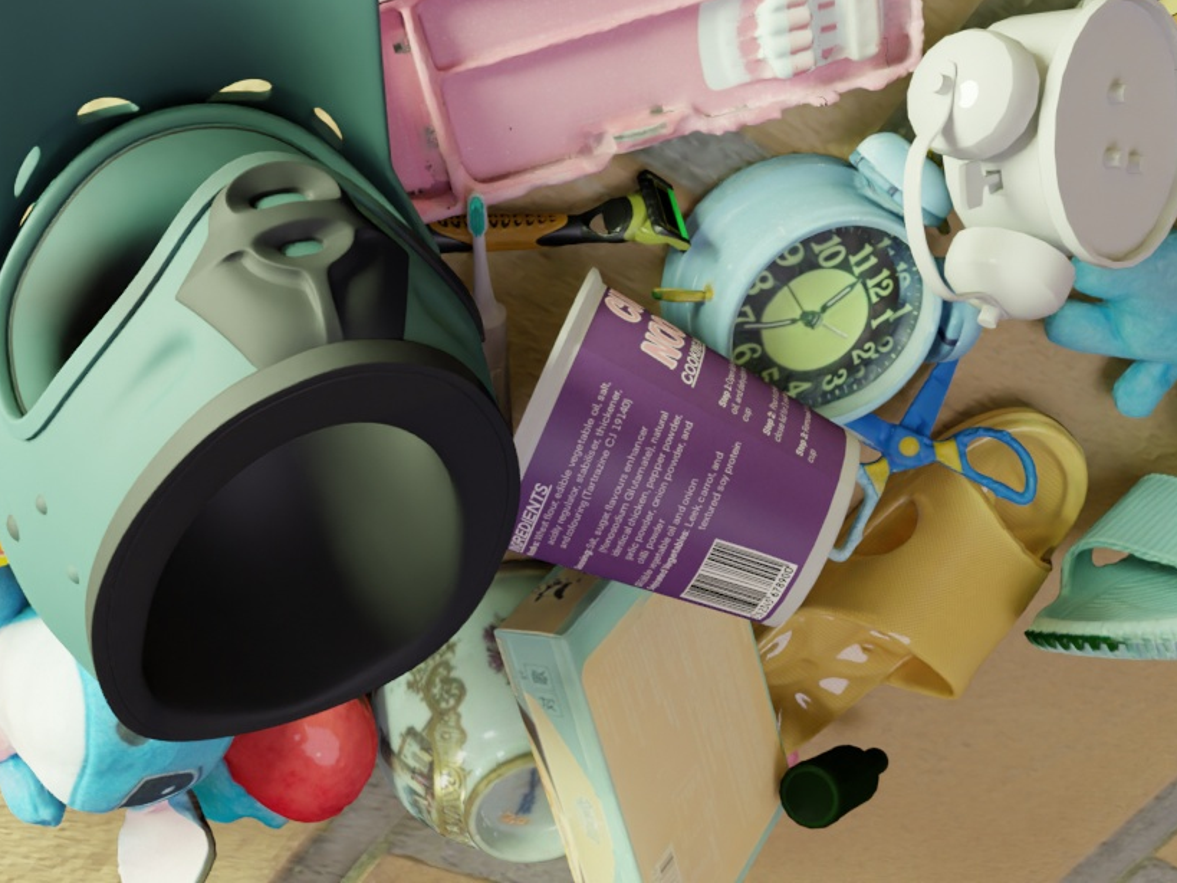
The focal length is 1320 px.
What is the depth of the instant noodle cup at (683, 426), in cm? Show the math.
Opposite edges: (530, 398), (837, 536)
Physical size ≈ 13.5 cm
Apparent size = √((837 − 530)² + (536 − 398)²) = 337 px
Distance = focal length × physical size / apparent size = 1320 × 13.5 / 337 = 52.9 cm
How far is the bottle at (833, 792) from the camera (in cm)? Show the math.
Opposite edges: (785, 813), (882, 750)
Physical size ≈ 6.1 cm
Apparent size = √((882 − 785)² + (813 − 750)²) = 116 px
Distance = focal length × physical size / apparent size = 1320 × 6.1 / 116 = 69.4 cm
